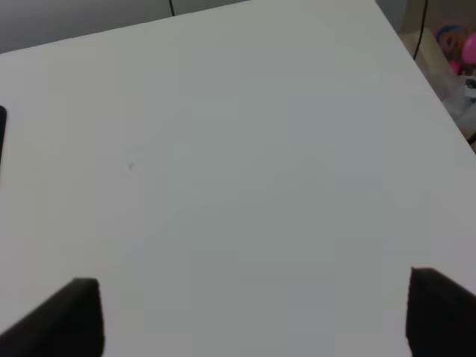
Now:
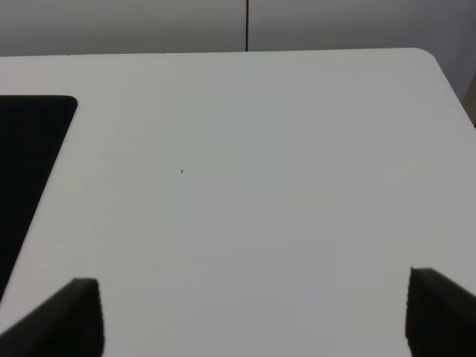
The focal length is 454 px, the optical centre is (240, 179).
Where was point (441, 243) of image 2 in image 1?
[395, 193]
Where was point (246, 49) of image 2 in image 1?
[173, 13]
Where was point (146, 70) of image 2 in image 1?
[73, 60]
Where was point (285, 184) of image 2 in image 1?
[239, 162]
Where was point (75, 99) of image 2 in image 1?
[4, 108]
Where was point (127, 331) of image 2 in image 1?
[111, 346]
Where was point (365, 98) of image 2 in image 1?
[304, 50]
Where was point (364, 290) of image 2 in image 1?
[329, 255]
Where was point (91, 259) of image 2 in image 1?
[60, 280]
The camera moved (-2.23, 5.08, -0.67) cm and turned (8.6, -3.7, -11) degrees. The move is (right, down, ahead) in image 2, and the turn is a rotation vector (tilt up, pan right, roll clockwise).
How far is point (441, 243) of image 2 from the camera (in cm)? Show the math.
Match in image 1: (395, 193)
Lens distortion: small
With the camera's turn undone = (395, 193) rotated by (-8.6, 3.7, 11) degrees = (420, 297)
Parallax in y = 297 - 243 = 54 px
Pixels from centre = 297 - 179 = 118 px
Depth = (focal length × move down - pixels from centre × move ahead) / parallax = (454 × 5.08 - 118 × (-0.67)) / 54 = (2306.32 - (-79.06)) / 54 = 2385.38 / 54 = 44.2 cm
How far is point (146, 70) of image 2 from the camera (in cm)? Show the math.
Match in image 1: (73, 60)
Lens distortion: small
With the camera's turn undone = (73, 60) rotated by (-8.6, 3.7, 11) degrees = (128, 107)
Parallax in y = 107 - 70 = 37 px
Pixels from centre = 107 - 179 = -72 px
Depth = (focal length × move down - pixels from centre × move ahead) / parallax = (454 × 5.08 - (-72) × (-0.67)) / 37 = (2306.32 - 48.24) / 37 = 2258.08 / 37 = 61.0 cm
